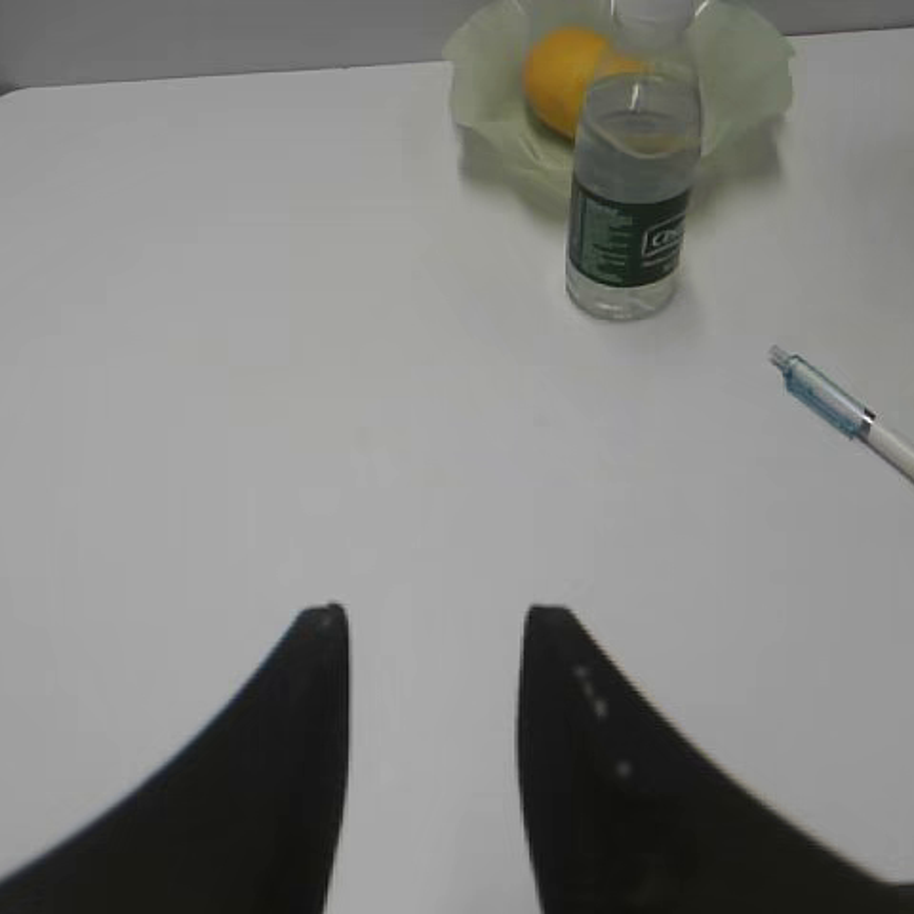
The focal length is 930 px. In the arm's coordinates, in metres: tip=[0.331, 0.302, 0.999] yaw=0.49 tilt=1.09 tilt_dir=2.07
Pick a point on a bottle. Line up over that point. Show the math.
Bottle: pixel (635, 189)
Where the gripper would land: below the image
Offset right in the image ≈ 0.097 m
Offset up in the image ≈ 0.316 m
Image right, in the arm's axes = (cos(yaw), sin(yaw)) = (cos(0.49), sin(0.49)) = (0.882, 0.471)
Image up, in the arm's axes = (-sin(yaw), cos(yaw)) = (-0.471, 0.882)
Move = offset right × image right + offset up × image up = 0.097 × (0.882, 0.471) + 0.316 × (-0.471, 0.882) = (-0.063, 0.324) m
Goal = tip + move = (0.331, 0.302) + (-0.063, 0.324) = (0.268, 0.626) m
Length of the move = √((-0.063)² + 0.324²) = 0.330 m
Lined up already (within 0.02 m)? 0.330 ≥ 0.02, so no
